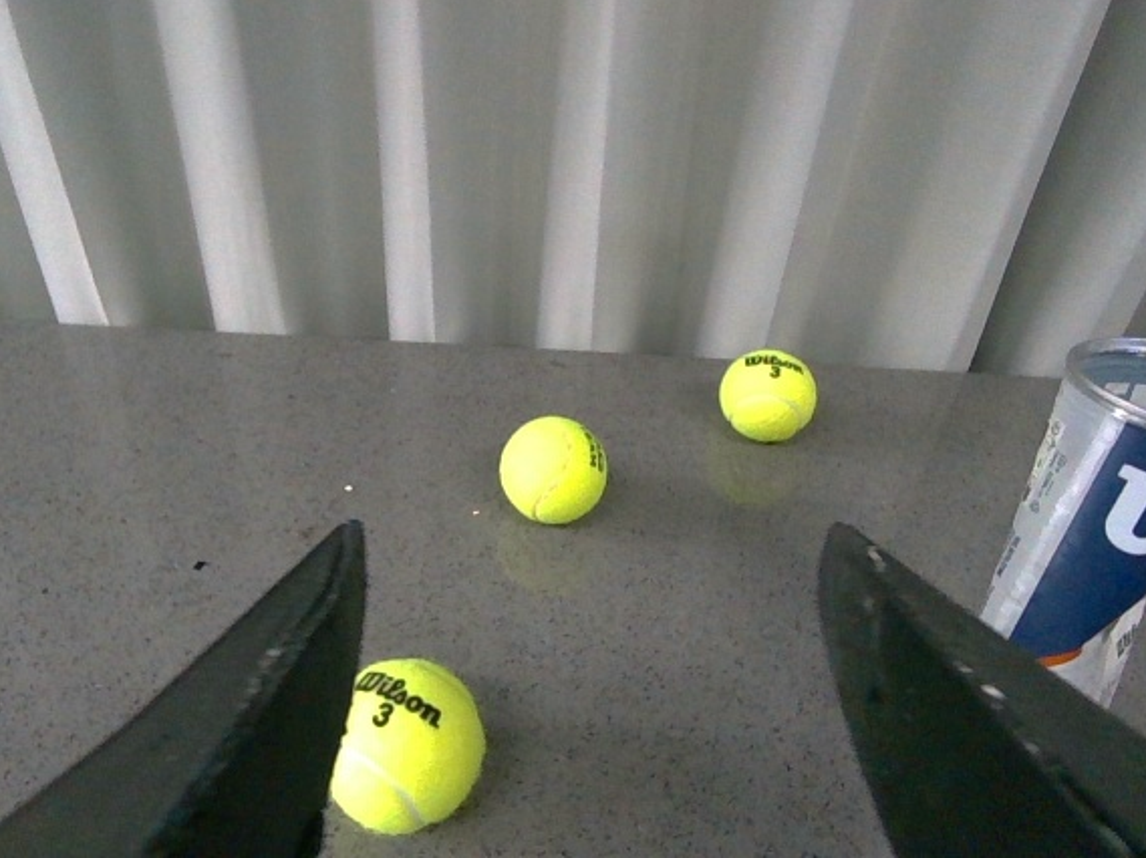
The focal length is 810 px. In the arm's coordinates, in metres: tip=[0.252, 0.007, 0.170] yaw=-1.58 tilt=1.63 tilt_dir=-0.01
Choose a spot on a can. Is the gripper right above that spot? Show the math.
Can: pixel (1088, 528)
Going straight down, the gripper lands: below the picture
Gap right in the picture ≈ 0.200 m
Gap up in the picture ≈ 0.149 m
Picture right, in the arm's axes = (cos(yaw), sin(yaw)) = (cos(-1.58), sin(-1.58)) = (-0.009, -1.000)
Picture up, in the arm's axes = (-sin(yaw), cos(yaw)) = (1.000, -0.009)
Move = gap right × picture right + gap up × picture up = 0.200 × (-0.009, -1.000) + 0.149 × (1.000, -0.009) = (0.147, -0.201) m
New position = tip + move = (0.252, 0.007) + (0.147, -0.201) = (0.399, -0.194) m
Length of the move = √(0.147² + (-0.201)²) = 0.249 m
Lined up (within 0.02 m)? 0.249 ≥ 0.02, so no
